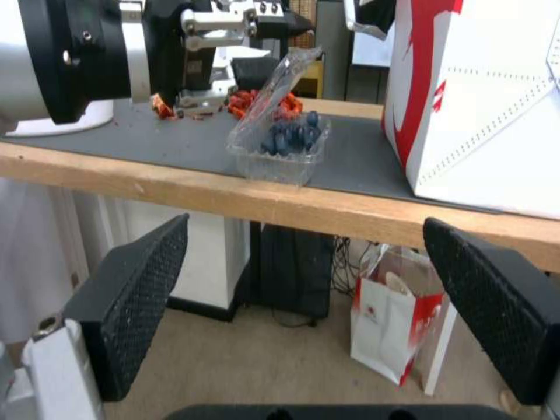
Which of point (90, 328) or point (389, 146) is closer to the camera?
point (90, 328)

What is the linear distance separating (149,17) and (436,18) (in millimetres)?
252

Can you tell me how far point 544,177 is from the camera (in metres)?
0.268

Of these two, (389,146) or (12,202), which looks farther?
(12,202)

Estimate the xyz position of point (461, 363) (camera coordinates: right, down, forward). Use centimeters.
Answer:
(74.2, 45.5, 115.9)

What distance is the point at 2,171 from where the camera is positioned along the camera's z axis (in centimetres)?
35.7

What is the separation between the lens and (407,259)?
1201mm

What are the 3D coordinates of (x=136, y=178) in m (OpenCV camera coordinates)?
(-0.164, -0.032, 0.318)

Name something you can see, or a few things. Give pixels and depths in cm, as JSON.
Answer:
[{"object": "small paper bag", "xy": [391, 326], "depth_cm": 103.0}]

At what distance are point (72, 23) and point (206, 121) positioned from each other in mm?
384

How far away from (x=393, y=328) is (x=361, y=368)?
0.199m

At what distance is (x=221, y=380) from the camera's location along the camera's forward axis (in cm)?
106.1

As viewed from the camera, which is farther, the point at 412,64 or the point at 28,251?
the point at 28,251

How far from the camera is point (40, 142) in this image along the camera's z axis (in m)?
0.393

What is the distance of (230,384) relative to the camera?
3.448ft

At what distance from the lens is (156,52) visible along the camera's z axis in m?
0.187

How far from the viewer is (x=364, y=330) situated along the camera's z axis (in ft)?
3.613

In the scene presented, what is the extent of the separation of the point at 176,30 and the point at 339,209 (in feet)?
0.591
